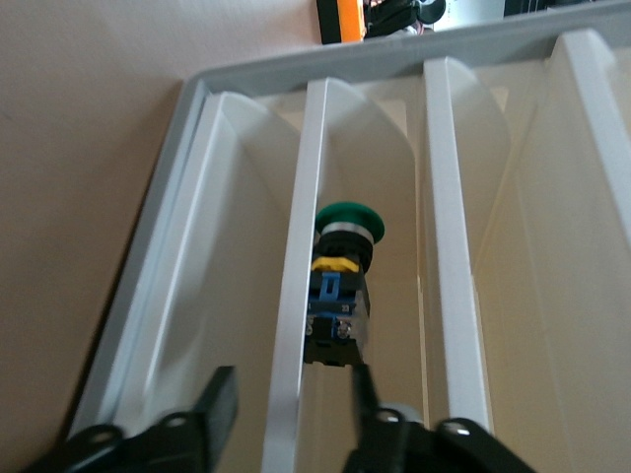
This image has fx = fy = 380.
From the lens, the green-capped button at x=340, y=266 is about 17.5 cm away.
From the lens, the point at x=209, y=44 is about 27.0 cm away.
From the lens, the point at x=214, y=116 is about 22.9 cm away.
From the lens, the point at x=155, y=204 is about 19.8 cm away.
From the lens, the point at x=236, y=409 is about 15.9 cm away.
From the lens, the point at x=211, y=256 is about 21.9 cm away.
